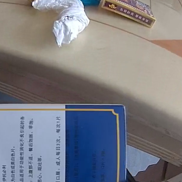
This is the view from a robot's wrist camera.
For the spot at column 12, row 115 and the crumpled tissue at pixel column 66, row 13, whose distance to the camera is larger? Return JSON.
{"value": "crumpled tissue at pixel column 66, row 13"}
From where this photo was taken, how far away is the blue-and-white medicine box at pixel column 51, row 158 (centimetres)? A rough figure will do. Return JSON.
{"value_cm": 9}
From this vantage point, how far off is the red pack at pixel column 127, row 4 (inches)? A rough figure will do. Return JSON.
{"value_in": 11}
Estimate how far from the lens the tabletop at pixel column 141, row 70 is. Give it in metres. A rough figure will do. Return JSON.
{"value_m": 0.21}
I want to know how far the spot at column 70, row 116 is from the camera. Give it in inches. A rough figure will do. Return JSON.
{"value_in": 4}
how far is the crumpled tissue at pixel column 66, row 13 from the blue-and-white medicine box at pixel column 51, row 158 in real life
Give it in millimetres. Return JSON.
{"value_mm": 169}
